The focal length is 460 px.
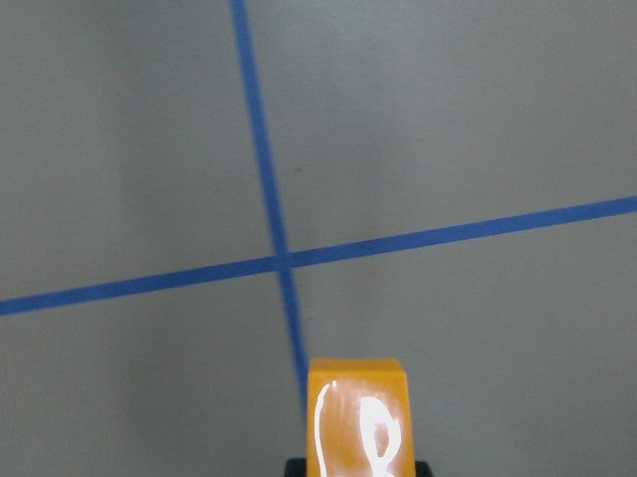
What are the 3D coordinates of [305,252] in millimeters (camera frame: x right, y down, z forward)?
(-9, 10, 292)

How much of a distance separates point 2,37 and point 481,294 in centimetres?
34.6

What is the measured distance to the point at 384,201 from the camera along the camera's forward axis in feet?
0.955

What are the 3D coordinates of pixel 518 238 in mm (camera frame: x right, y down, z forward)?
(125, 1, 291)

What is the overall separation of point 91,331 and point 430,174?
9.40 inches

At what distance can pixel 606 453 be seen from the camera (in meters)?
0.292

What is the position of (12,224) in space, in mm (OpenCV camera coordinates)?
(-197, -8, 295)

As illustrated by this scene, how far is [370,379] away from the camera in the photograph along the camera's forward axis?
0.139 meters

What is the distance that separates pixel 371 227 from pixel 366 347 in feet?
0.252

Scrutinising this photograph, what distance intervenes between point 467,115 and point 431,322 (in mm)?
133

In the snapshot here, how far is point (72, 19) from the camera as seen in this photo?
29.1 centimetres

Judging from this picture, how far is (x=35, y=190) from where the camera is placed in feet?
0.964

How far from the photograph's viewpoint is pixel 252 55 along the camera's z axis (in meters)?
0.290

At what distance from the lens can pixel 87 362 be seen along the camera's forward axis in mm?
295

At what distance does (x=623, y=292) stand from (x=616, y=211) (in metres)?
0.052

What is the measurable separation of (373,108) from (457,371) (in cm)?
17.5

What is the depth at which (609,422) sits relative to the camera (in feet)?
0.957

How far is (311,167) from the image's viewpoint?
0.291m
